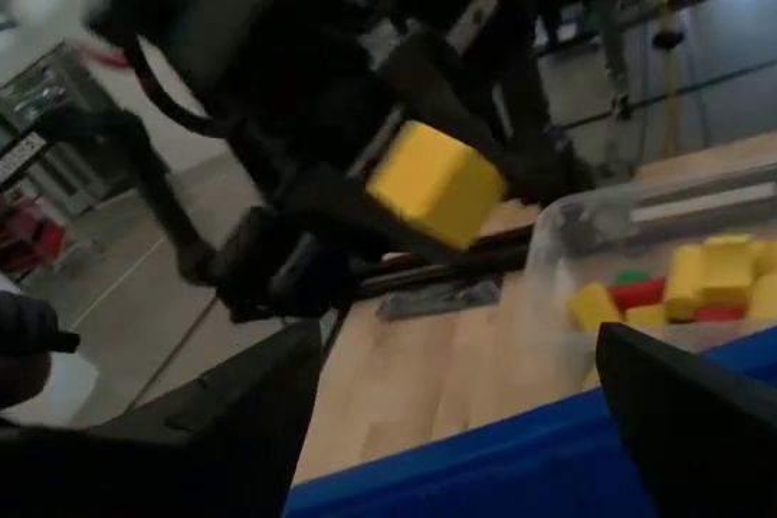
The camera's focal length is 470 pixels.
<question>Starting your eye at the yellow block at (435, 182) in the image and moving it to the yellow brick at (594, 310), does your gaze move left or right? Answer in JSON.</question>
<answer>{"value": "right"}</answer>
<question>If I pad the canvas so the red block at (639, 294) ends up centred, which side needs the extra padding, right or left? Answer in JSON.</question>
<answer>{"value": "right"}</answer>
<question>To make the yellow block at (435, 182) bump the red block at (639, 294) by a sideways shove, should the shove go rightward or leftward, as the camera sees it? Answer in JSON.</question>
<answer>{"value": "rightward"}</answer>
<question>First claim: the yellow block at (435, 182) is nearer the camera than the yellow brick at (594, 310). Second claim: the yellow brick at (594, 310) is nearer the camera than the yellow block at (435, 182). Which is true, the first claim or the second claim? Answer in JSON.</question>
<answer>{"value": "the first claim"}</answer>
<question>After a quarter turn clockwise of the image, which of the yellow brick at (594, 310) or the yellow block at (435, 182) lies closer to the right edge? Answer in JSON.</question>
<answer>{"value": "the yellow block"}</answer>
